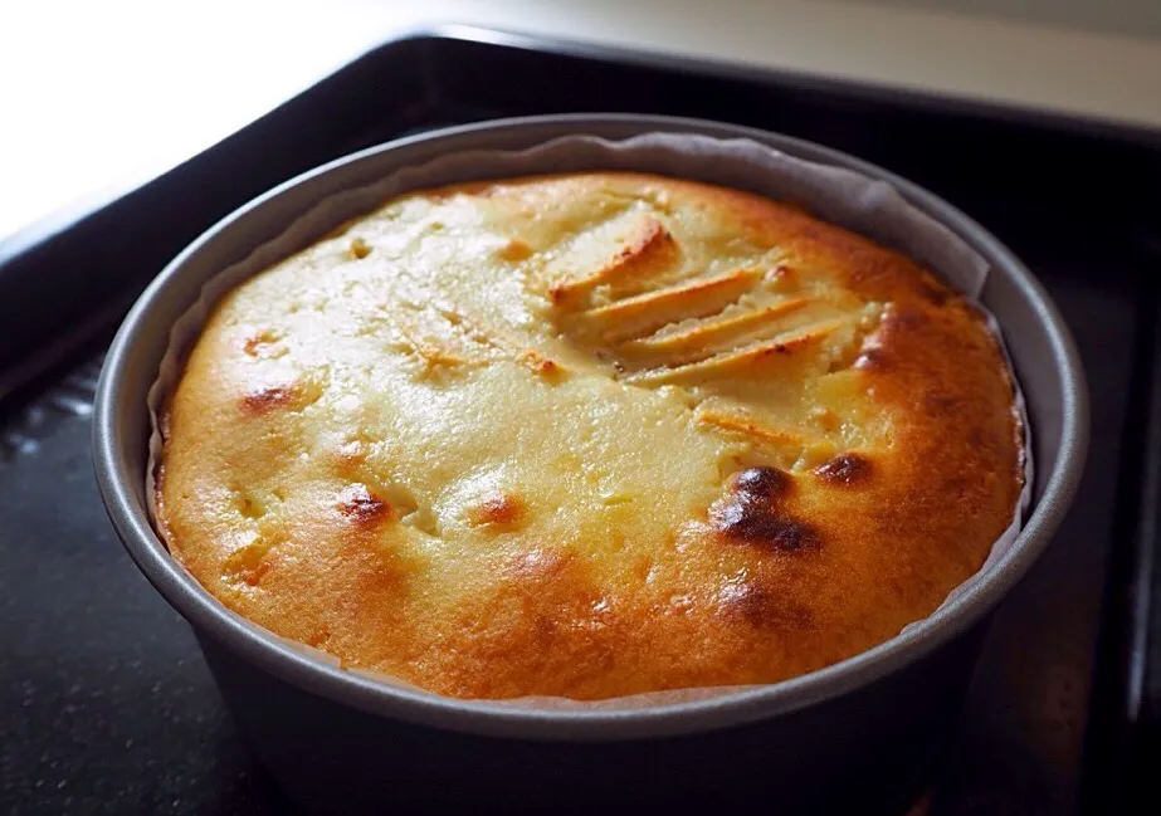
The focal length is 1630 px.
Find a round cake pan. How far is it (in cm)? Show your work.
Location: (584, 748)
Opposite edges: (131, 552), (984, 620)
Span in pixels = √((984 - 131)² + (620 - 552)²) = 856 px
Actual span ≈ 14.1 cm
Distance from the camera = focal length · actual span / span in pixels = 1630 · 14.1 / 856 = 26.8 cm
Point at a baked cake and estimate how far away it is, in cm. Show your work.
Location: (589, 443)
Opposite edges: (167, 449), (1016, 436)
Span in pixels = √((1016 - 167)² + (449 - 436)²) = 849 px
Actual span ≈ 16.1 cm
Distance from the camera = focal length · actual span / span in pixels = 1630 · 16.1 / 849 = 30.9 cm
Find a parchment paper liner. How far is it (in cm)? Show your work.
Location: (662, 159)
Opposite edges: (177, 322), (983, 259)
Span in pixels = √((983 - 177)² + (322 - 259)²) = 808 px
Actual span ≈ 18.7 cm
Distance from the camera = focal length · actual span / span in pixels = 1630 · 18.7 / 808 = 37.7 cm
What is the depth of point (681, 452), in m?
0.307
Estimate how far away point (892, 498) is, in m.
0.300
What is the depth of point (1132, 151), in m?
0.407
